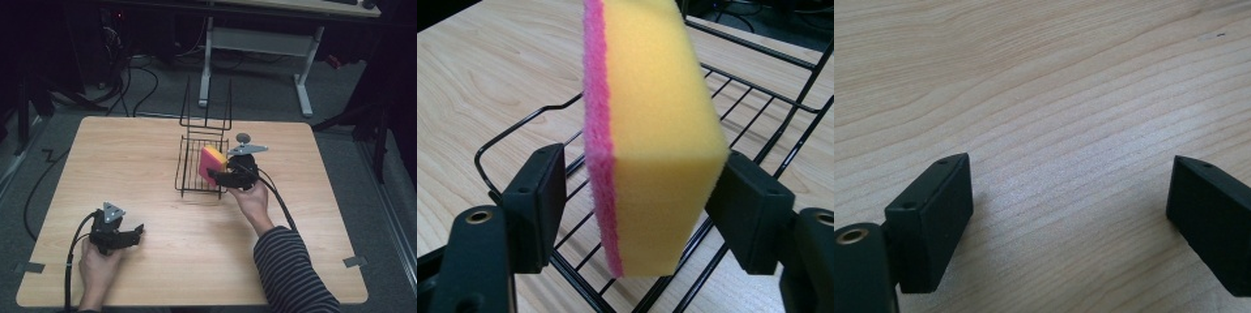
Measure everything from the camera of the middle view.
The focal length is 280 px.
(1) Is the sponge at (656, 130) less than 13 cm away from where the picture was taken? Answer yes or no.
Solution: Yes
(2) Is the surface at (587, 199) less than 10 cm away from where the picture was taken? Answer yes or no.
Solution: No
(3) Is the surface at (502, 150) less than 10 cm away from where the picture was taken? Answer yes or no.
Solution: No
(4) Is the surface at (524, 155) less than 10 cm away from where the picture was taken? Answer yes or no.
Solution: No
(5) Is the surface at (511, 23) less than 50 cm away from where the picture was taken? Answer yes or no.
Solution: Yes
